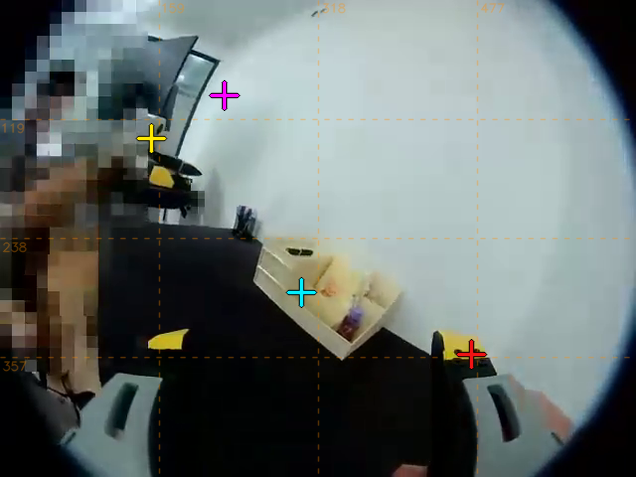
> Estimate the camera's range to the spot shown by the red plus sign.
0.065 m
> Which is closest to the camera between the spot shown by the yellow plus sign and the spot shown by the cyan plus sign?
the spot shown by the yellow plus sign
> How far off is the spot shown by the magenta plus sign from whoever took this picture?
1.377 m
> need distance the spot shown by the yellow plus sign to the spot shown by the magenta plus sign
1.608 m
